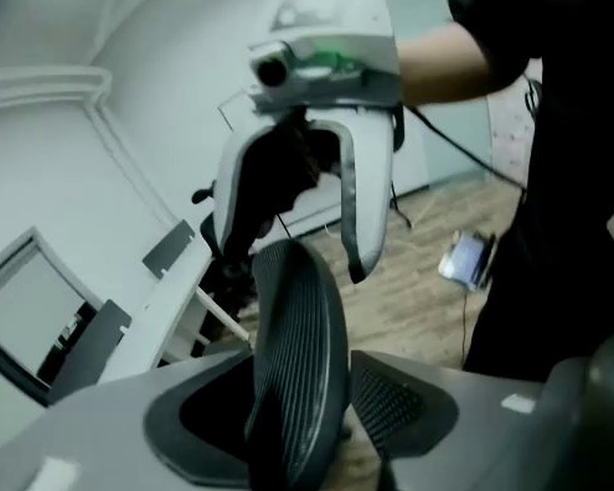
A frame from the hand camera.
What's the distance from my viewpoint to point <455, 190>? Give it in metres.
1.988 metres
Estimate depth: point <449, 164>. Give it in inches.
78.5 inches
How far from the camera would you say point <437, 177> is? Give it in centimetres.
208.7 centimetres
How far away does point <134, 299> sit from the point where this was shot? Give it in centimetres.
116.7 centimetres
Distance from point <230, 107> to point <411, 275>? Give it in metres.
2.140 metres
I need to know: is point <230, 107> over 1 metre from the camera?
yes
